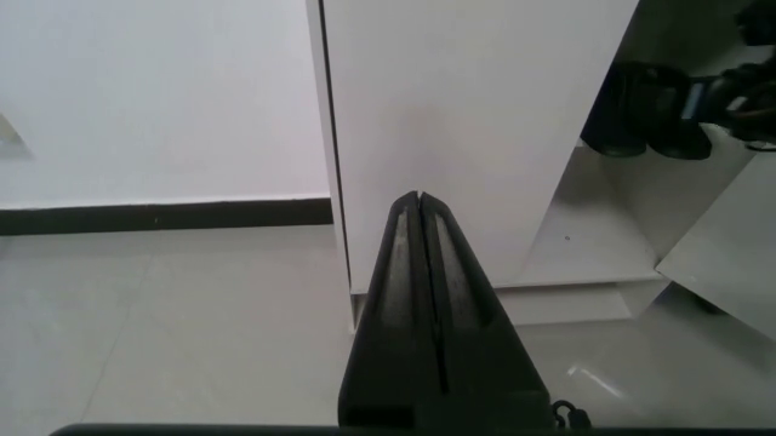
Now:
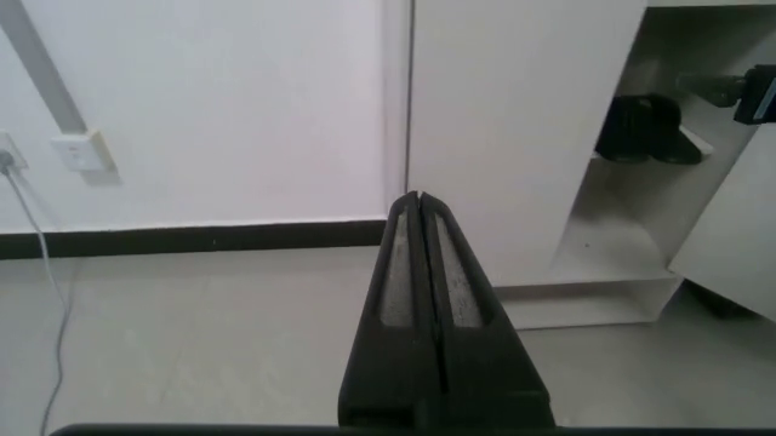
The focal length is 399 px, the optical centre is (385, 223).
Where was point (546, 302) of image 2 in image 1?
[518, 297]
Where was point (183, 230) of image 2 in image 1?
[113, 210]
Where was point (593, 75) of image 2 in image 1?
[572, 46]
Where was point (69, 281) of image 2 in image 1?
out of view
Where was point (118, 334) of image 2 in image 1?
[39, 330]
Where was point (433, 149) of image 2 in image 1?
[359, 142]
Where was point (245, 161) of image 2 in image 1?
[171, 134]
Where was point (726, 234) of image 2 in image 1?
[730, 240]
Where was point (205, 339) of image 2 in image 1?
[136, 336]
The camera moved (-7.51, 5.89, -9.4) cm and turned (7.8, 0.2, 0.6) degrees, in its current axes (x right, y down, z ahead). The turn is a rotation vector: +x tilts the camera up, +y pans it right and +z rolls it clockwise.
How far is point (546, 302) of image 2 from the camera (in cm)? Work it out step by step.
In image 1: (518, 297)
Lens distortion: small
Without the rotation = (518, 297) rotated by (-7.8, -0.2, -0.6) degrees = (522, 353)
Shift in y = 353 - 302 = 51 px
Pixels from centre = 353 - 223 = 130 px
Depth = (focal length · move down - pixels from centre · move ahead) / shift = (399 · 5.89 - 130 · (-9.4)) / 51 = (2350.11 - (-1222)) / 51 = 3572.11 / 51 = 70.0 cm
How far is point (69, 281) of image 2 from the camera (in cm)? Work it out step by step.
In image 1: out of view, so can't triangulate
Depth by eye ≈ 72.8 cm
